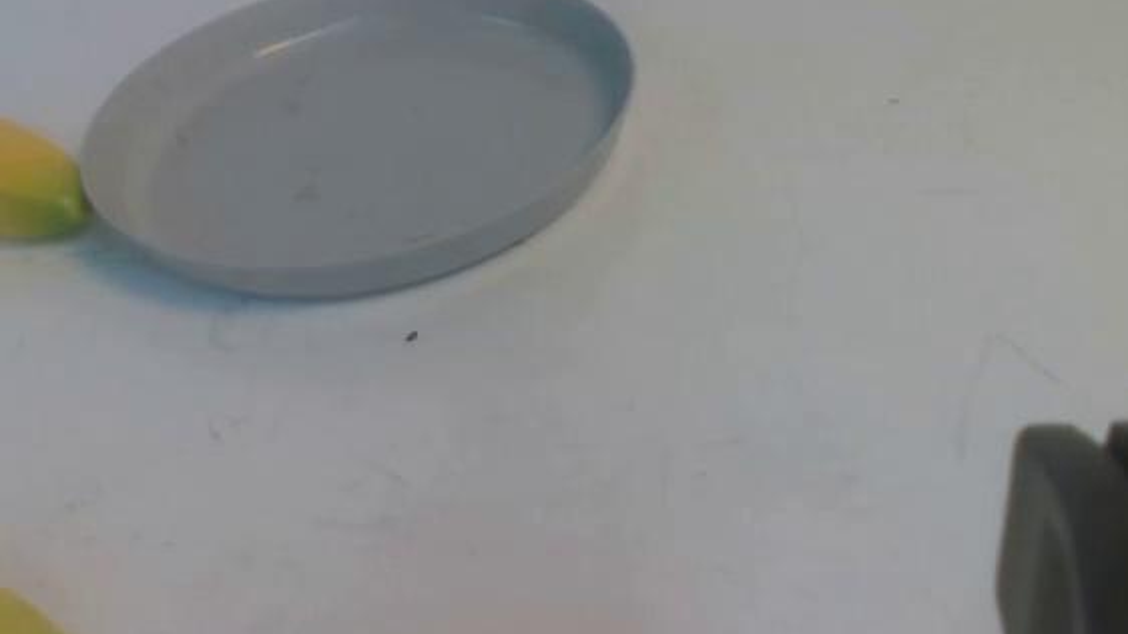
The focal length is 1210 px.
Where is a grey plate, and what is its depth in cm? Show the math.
Pixel: (364, 127)
Opposite edges: (91, 203), (633, 67)
Span in pixels = √((633 - 91)² + (203 - 67)²) = 559 px
True span ≈ 18.5 cm
Distance = focal length × true span / span in pixels = 1210 × 18.5 / 559 = 40.0 cm
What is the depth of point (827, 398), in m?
0.319
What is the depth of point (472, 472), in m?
0.311
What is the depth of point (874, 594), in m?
0.273
